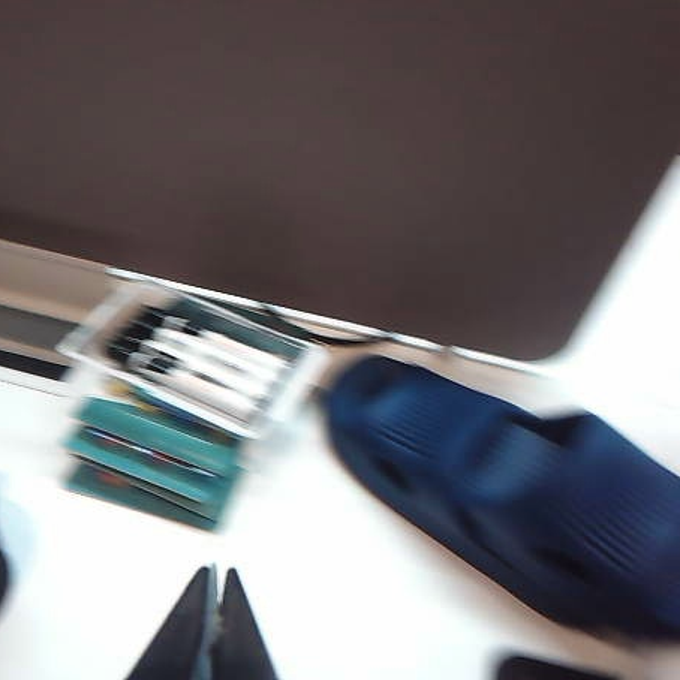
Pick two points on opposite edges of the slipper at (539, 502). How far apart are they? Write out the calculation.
True span: about 13.5 cm
Endpoints: (488, 575), (598, 420)
Span in the image = sqrt((598 - 488)^2 + (575 - 420)^2) = 190 px
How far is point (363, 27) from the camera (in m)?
0.456
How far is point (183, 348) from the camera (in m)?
0.533
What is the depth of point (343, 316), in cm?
63.9
